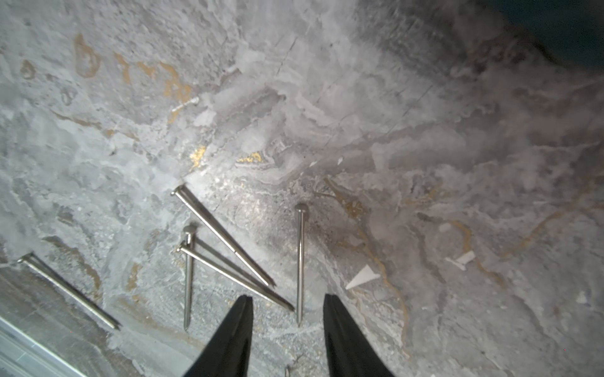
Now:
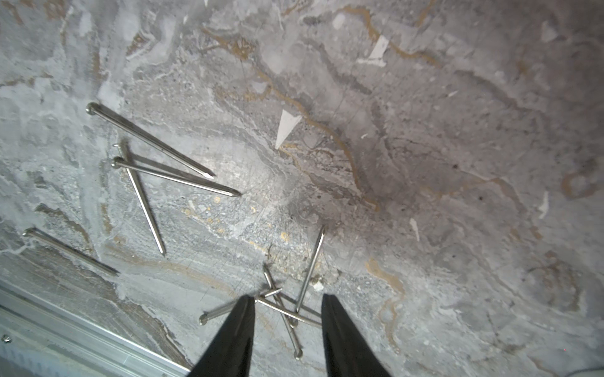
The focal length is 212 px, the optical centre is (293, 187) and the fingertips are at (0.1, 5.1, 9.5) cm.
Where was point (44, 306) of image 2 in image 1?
[0, 324]
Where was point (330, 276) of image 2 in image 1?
out of view
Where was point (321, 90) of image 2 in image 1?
[407, 265]
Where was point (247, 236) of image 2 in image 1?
[283, 341]
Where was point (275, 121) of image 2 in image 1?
[356, 269]
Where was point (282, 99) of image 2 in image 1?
[370, 257]
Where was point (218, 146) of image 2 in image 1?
[291, 266]
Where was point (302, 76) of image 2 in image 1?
[396, 249]
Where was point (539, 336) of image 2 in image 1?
out of view
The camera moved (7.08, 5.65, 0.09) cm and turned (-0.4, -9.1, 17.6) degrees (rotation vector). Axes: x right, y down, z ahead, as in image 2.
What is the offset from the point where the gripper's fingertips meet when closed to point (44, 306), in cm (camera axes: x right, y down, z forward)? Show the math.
In image 1: (0, 324)
Lens distortion: small
With the camera's turn undone = (0, 324) rotated by (0.4, 9.1, -17.6) degrees = (124, 365)
Parallax in x = 124 − 44 = 80 px
Pixels from centre = 124 − 293 = -169 px
Depth = (focal length × move right − pixels from centre × move ahead) / parallax = (212 × 7.08 − (-169) × 0.09) / 80 = (1500.96 − (-15.21)) / 80 = 1516.17 / 80 = 19.0 cm
Right of the camera ≈ -22.4 cm
Down from the camera ≈ 10.0 cm
Offset = (right, down, depth) − fingertips = (-22.4, 10.0, 19.0) − (0.1, 5.1, 9.5) = (-22.5, 4.9, 9.5) cm
Between the fingers? no
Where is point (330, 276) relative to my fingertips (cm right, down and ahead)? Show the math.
In image 1: out of view, so can't triangulate
Depth by eye ≈ 13.1 cm
Right of the camera ≈ 2.3 cm
Down from the camera ≈ 5.2 cm
Offset = (right, down, depth) − fingertips = (2.3, 5.2, 13.1) − (0.1, 5.1, 9.5) = (2.2, 0.1, 3.6) cm
Between the fingers? no
